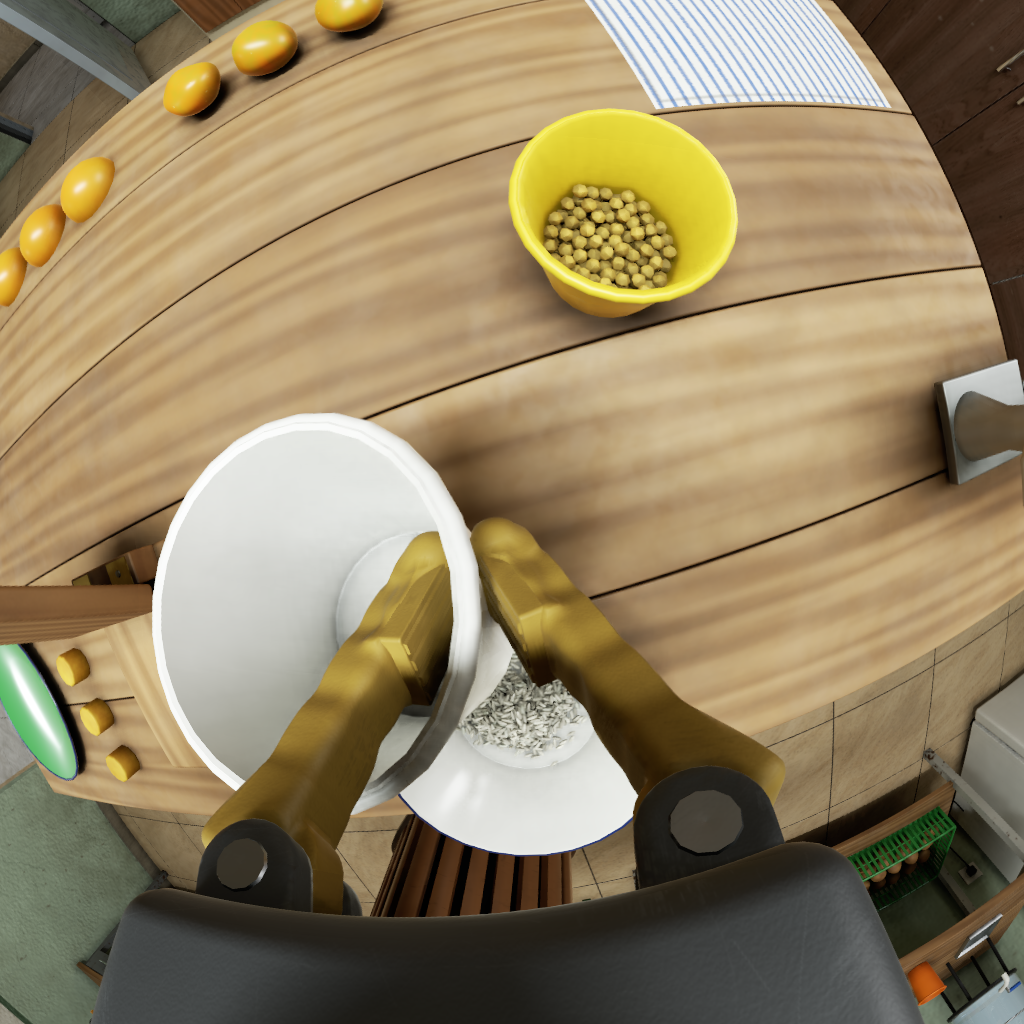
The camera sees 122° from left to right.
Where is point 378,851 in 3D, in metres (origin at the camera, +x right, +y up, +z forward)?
(-0.453, -1.151, 1.302)

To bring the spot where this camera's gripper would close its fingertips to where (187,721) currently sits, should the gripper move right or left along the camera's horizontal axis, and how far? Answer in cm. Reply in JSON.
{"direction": "left", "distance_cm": 8.3}

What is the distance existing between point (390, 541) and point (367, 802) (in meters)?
0.134

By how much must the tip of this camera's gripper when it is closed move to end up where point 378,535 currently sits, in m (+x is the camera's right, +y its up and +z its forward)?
(-0.048, 0.005, 0.073)

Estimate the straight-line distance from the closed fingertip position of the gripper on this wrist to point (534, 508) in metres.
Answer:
0.160

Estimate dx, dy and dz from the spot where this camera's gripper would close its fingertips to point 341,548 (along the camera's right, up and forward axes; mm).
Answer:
(-63, 0, 64)

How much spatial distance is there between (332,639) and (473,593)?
133 mm

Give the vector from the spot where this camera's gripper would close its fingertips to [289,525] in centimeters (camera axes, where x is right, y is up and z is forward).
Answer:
(-7.1, 1.1, 3.1)

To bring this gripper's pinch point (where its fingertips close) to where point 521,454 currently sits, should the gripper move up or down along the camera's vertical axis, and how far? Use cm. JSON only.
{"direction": "up", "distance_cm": 5.0}

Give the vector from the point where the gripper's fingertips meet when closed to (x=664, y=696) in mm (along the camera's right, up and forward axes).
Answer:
(35, -14, -65)

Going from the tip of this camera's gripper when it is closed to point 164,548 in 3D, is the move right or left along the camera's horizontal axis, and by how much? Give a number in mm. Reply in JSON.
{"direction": "left", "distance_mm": 98}

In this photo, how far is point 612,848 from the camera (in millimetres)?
1229

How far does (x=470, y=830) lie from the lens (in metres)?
0.276

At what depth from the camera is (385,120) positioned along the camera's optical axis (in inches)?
10.03

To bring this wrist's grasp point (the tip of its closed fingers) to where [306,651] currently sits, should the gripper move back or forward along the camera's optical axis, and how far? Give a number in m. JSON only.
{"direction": "forward", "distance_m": 0.049}

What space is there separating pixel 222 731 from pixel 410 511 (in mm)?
106

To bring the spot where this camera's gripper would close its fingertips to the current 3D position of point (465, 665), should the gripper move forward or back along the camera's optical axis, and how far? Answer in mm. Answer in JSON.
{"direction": "back", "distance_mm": 37}

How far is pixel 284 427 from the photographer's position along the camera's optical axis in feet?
0.401

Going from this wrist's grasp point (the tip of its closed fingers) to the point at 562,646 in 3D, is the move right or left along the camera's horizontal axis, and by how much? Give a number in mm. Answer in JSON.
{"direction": "right", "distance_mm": 21}

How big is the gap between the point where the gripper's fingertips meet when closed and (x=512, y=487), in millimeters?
159
